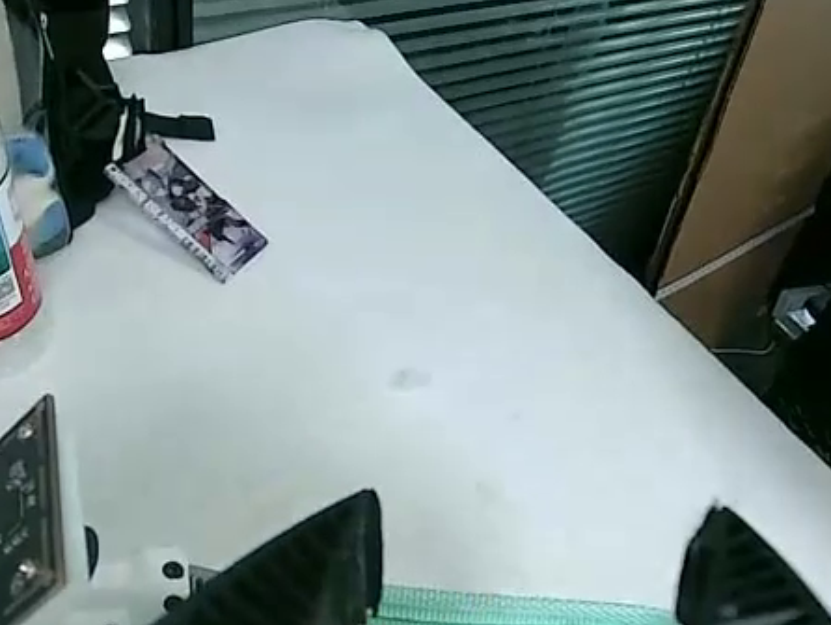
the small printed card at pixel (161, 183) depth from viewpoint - 21.8in
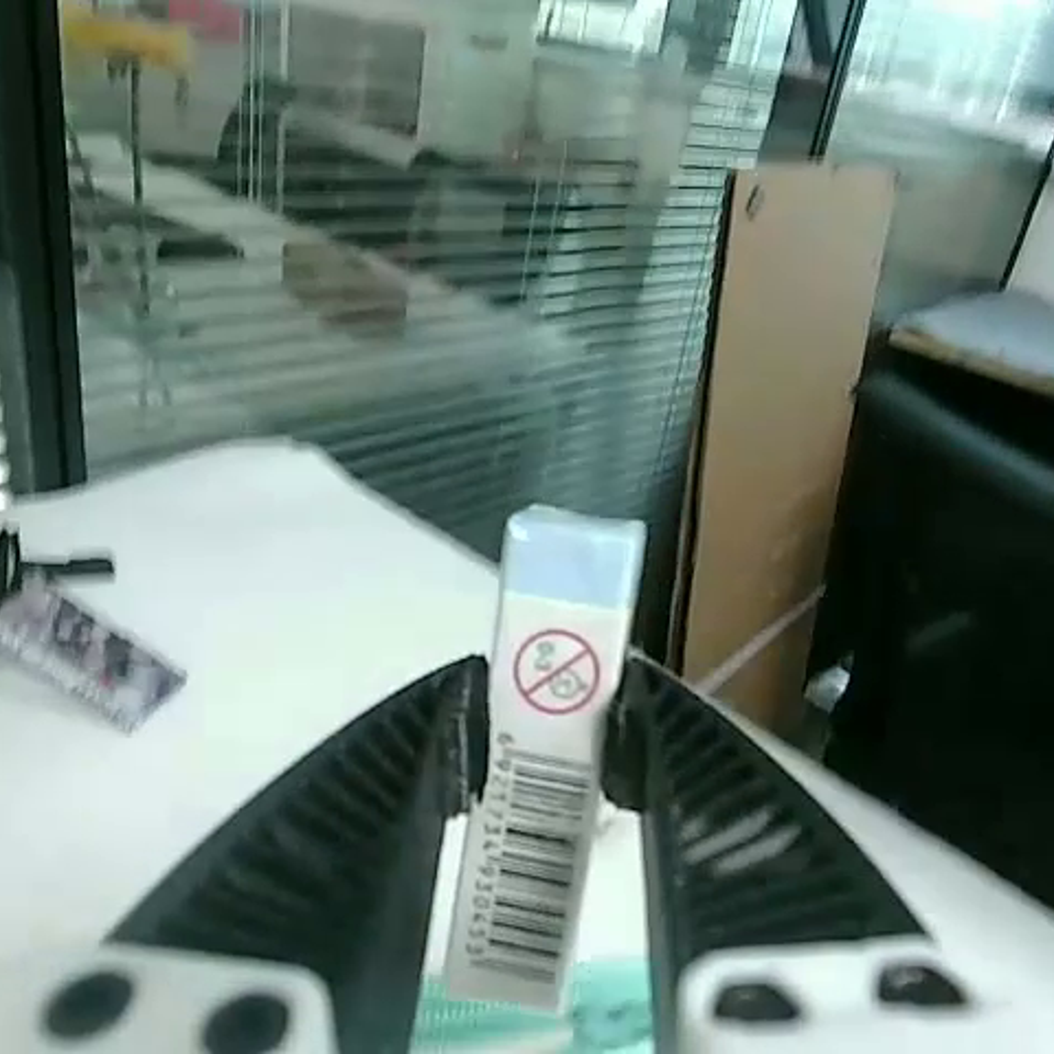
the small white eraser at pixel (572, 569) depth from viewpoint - 5.2in
